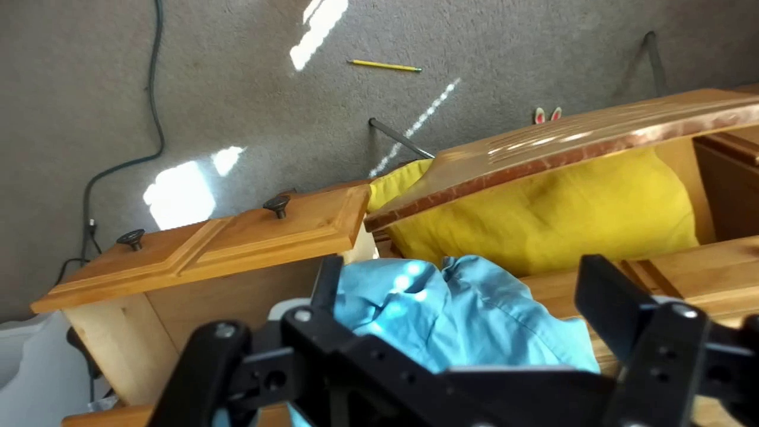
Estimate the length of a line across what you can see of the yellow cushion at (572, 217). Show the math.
Physical span ≈ 38.5 cm
Endpoints: (403, 254), (686, 193)
Span in the image = √((686 - 403)² + (254 - 193)²) = 289 px
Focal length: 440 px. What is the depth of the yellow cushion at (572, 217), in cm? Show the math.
Distance = focal length × physical span / span in the image = 440 × 38.5 / 289 = 58.6 cm
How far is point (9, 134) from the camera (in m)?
1.196
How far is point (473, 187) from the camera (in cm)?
27.0
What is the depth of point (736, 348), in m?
0.111
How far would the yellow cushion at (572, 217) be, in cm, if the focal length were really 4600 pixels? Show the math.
Distance = focal length × physical span / span in the image = 4600 × 38.5 / 289 = 612.8 cm
